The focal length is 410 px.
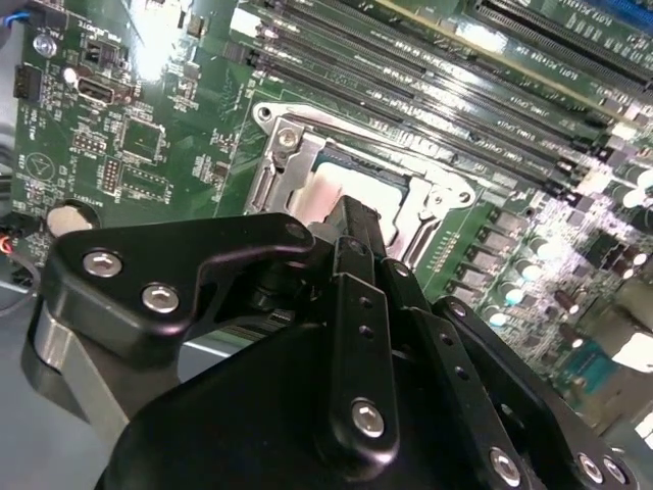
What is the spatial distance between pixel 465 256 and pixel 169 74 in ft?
0.51

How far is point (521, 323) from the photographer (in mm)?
214

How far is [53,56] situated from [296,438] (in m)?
0.18

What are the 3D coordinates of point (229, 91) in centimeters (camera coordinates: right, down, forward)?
(-3.9, -6.2, 16.6)

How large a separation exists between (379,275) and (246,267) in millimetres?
43

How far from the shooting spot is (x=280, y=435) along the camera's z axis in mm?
61

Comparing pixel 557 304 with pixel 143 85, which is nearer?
pixel 143 85

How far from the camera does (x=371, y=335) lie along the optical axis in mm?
83

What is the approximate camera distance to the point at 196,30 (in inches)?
6.14

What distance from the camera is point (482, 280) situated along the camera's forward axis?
0.20 m

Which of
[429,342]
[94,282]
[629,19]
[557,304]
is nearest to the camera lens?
[94,282]

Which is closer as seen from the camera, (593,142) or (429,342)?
(429,342)

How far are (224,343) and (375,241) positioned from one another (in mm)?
114

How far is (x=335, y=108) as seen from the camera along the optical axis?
167 mm

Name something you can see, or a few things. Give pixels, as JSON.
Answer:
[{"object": "cpu", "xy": [338, 192]}]

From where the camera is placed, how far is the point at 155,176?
181 mm

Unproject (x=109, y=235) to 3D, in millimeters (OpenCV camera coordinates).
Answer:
(-41, -1, 77)

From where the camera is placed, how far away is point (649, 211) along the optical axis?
0.574ft
